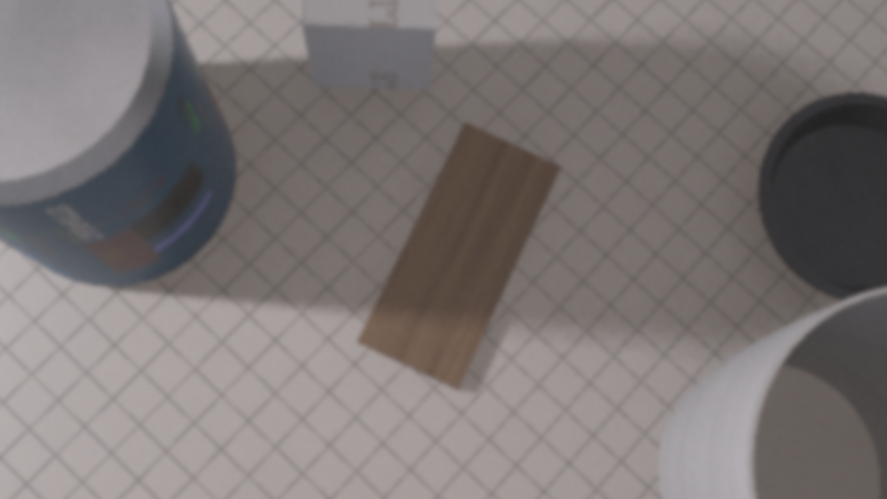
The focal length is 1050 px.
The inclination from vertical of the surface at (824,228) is 90°.
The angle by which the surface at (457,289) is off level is 0°.
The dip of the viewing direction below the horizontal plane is 78°.
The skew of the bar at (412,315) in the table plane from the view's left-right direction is 65°.
